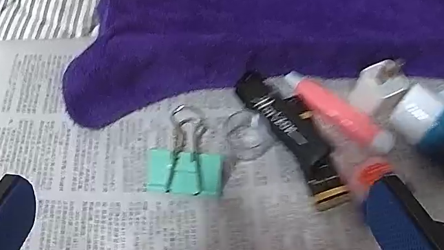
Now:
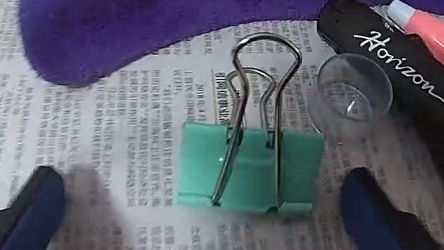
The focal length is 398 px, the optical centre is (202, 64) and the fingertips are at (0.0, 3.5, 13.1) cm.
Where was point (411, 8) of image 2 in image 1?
[302, 76]
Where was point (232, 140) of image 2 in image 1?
[174, 157]
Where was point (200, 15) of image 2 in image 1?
[164, 89]
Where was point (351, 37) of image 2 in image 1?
[250, 101]
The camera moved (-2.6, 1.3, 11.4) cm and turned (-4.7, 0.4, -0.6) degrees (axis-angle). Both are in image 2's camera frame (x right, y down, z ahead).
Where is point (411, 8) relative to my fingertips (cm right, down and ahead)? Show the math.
Match in image 1: (302, 76)
Lens distortion: too large to triangulate
Depth by eye ≈ 15.6 cm
Right of the camera ≈ 9.2 cm
Down from the camera ≈ -2.5 cm
Offset = (right, down, depth) - fingertips = (9.2, -2.5, 15.6) - (0.0, 3.5, 13.1) = (9.2, -6.0, 2.5) cm
Between the fingers? no
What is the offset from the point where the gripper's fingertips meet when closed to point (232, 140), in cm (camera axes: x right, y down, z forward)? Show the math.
Match in image 1: (174, 157)
Lens distortion: small
Without the rotation = (174, 157) rotated by (4.7, -0.4, 0.6) degrees = (171, 123)
Shift in x = 171 - 232 = -61 px
Pixels from centre = 171 - 202 = -31 px
Depth = (focal length · move right - pixels from centre · move ahead) / shift = (398 · (-2.6) - (-31) · 11.4) / (-61) = (-1034.8 - (-353.4)) / (-61) = -681.4 / (-61) = 11.2 cm
Right of the camera = (x - centre x) · depth / focal length = (232 - 202) · 11.2 / 398 = 0.8 cm
Down from the camera = (y - centre y) · depth / focal length = (140 - 64) · 11.2 / 398 = 2.1 cm
Offset = (right, down, depth) - fingertips = (0.8, 2.1, 11.2) - (0.0, 3.5, 13.1) = (0.8, -1.4, -1.9) cm
Between the fingers? no
